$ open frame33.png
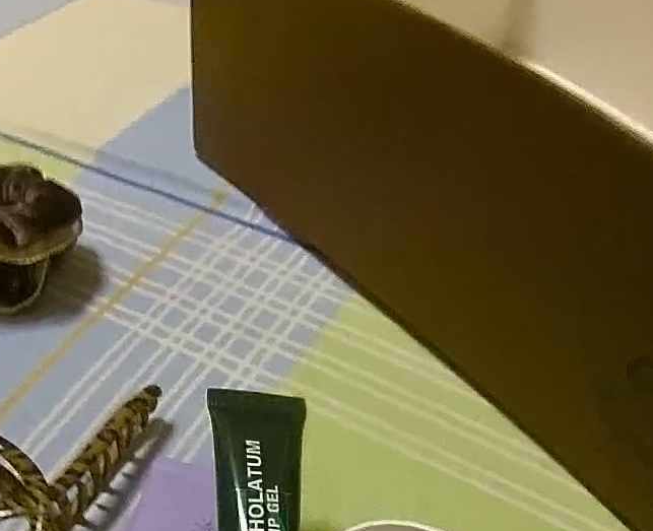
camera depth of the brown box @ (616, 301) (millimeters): 200
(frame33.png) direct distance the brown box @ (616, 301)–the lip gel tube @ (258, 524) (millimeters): 121
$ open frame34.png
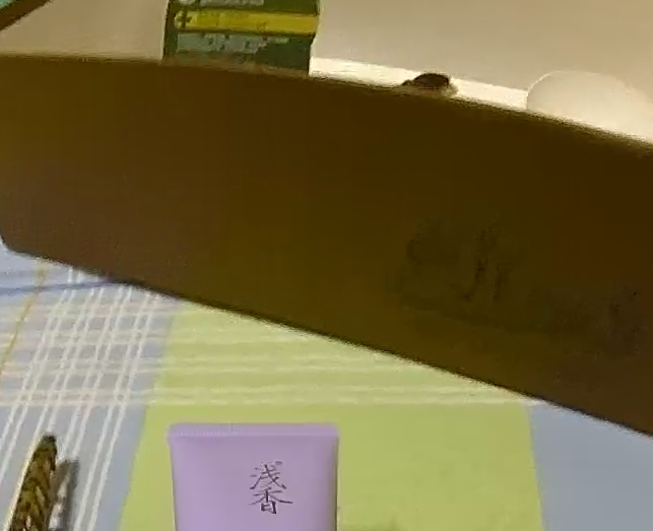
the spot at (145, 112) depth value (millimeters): 273
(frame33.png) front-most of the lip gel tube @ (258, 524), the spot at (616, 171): lip gel tube @ (258, 524)
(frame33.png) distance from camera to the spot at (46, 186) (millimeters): 274
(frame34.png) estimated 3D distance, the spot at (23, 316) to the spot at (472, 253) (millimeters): 212
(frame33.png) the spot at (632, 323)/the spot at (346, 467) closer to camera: spot at (632, 323)
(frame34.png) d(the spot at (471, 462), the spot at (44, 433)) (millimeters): 168
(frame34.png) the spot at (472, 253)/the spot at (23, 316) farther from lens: spot at (23, 316)
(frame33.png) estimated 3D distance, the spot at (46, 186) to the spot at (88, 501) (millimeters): 126
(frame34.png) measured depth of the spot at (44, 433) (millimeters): 284
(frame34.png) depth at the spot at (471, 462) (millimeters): 265
